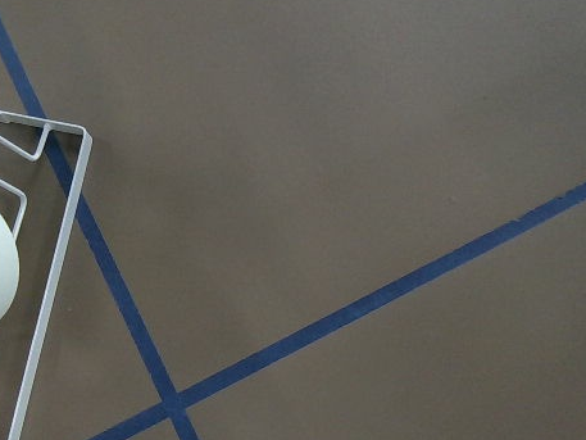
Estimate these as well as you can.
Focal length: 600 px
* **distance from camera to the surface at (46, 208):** 14.3 in
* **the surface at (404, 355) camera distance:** 13.9 in
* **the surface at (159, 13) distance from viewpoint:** 15.6 in
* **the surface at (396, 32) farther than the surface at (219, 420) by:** 2.4 in
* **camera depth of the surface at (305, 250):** 14.4 in
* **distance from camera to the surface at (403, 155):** 15.0 in
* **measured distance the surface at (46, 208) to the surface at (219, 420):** 6.6 in
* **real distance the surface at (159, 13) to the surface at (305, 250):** 7.3 in
